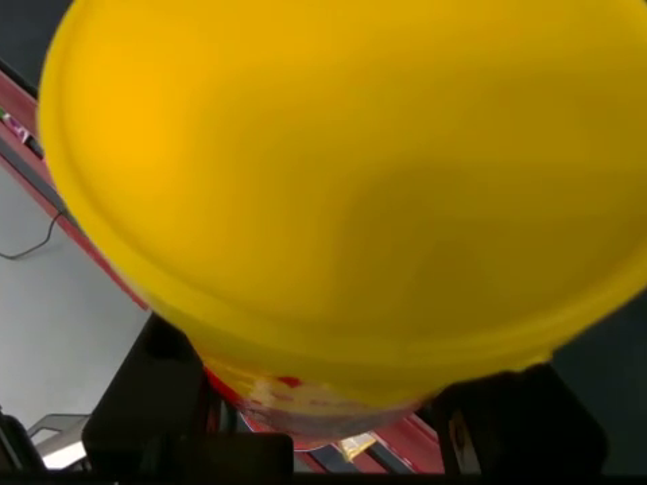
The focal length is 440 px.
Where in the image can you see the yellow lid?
(376, 175)

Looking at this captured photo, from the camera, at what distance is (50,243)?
4.331 feet

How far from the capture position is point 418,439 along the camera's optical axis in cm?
26.5

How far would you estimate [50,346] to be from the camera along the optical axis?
3.917 feet

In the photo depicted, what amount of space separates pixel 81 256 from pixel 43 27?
1.011 m

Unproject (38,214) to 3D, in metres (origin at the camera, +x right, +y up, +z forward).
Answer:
(-0.930, 0.090, 1.352)

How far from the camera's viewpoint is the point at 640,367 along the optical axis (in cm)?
28.1

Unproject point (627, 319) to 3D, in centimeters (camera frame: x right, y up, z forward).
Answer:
(18.9, -4.9, 29.5)

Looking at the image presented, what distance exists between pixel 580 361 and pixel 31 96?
47.9 centimetres

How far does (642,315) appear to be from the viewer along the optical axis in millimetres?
297

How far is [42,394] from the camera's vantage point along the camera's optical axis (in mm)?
1146

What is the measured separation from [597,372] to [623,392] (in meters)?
0.016

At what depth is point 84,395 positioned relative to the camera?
114.6cm

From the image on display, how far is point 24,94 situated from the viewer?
38.7 centimetres
